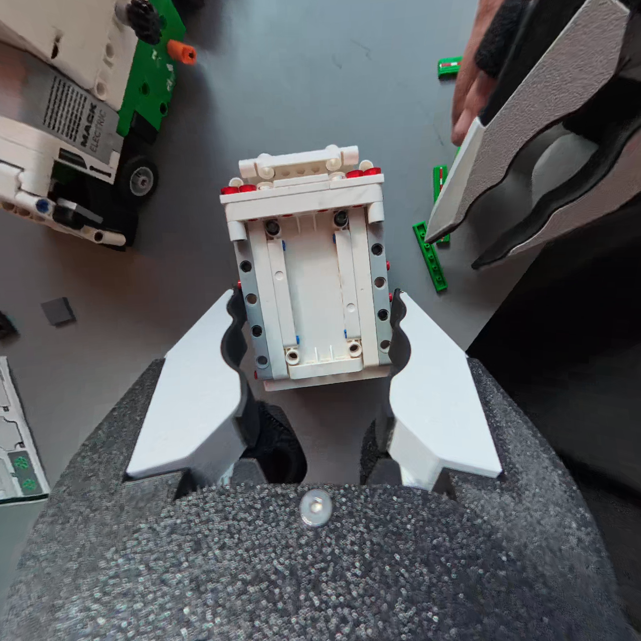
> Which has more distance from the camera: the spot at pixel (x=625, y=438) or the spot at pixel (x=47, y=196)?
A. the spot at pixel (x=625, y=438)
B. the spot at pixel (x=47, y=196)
A
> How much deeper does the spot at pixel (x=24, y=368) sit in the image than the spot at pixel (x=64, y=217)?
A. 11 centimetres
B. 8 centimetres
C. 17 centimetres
B
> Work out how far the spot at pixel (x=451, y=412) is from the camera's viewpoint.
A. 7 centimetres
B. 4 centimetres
A
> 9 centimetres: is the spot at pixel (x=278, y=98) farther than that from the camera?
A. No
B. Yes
B
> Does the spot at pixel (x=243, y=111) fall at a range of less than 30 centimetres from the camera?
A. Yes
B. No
A
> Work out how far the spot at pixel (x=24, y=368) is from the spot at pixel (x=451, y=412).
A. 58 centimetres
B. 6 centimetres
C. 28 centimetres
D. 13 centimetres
C
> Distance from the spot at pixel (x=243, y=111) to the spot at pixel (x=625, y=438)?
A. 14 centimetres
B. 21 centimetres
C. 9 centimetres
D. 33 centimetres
D
